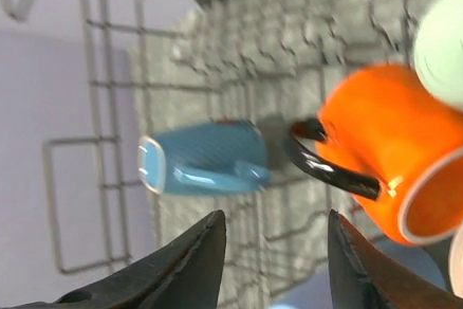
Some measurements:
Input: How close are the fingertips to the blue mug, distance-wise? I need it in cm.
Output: 24.1
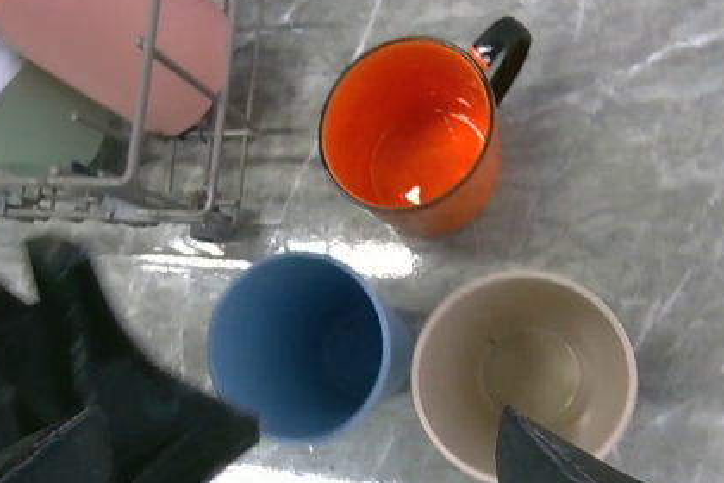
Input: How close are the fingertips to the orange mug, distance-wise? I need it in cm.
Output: 30.3
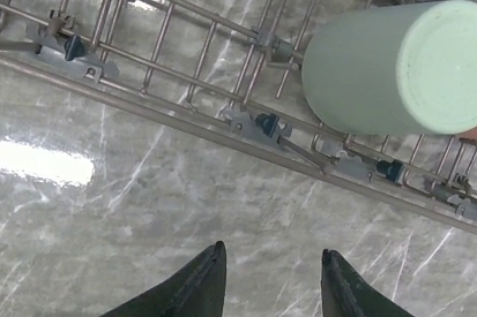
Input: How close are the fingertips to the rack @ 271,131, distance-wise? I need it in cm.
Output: 11.1
